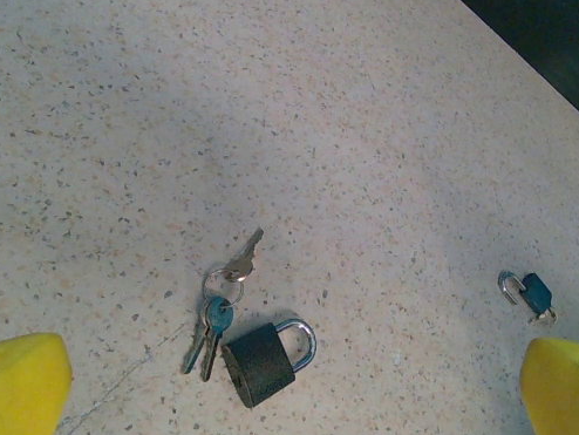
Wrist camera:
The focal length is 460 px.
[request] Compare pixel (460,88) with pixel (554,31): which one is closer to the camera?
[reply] pixel (460,88)
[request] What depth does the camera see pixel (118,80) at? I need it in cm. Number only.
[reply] 24.6
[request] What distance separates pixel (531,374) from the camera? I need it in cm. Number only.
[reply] 9.2
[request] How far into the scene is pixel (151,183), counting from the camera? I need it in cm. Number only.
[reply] 23.8
